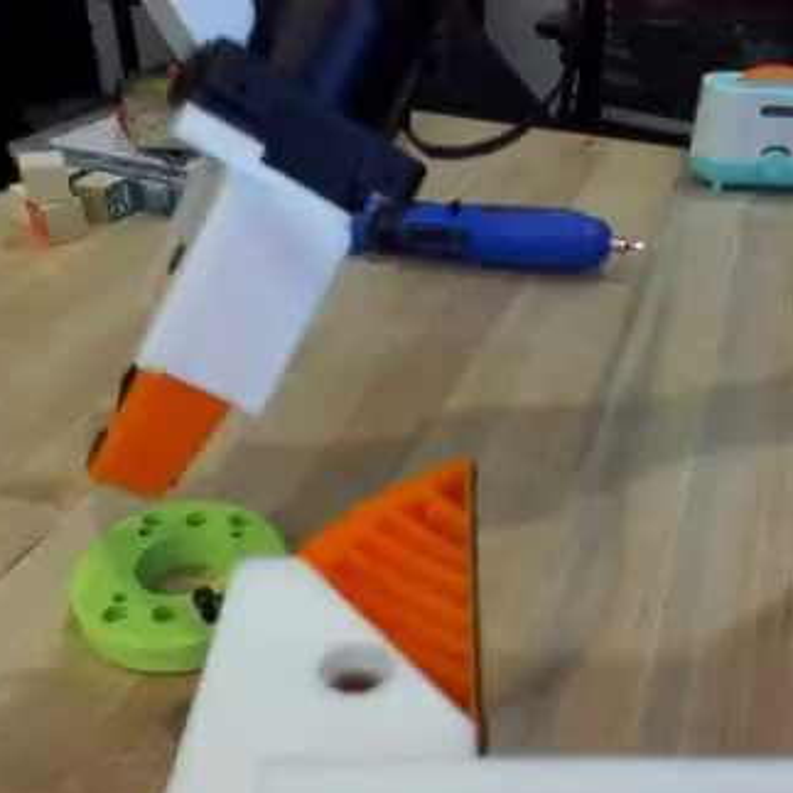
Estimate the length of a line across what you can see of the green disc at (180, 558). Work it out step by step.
Real size ≈ 8.5 cm
Endpoints: (106, 656), (222, 503)
Size in the image = √((222 - 106)² + (656 - 503)²) = 192 px
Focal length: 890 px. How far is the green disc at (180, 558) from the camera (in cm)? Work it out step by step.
Distance from the camera = focal length × real size / size in the image = 890 × 8.5 / 192 = 39.4 cm
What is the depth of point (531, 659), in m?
0.368
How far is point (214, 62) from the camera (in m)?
0.228
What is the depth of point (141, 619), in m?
0.353
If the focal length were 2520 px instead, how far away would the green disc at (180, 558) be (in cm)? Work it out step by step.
Distance from the camera = focal length × real size / size in the image = 2520 × 8.5 / 192 = 111.6 cm
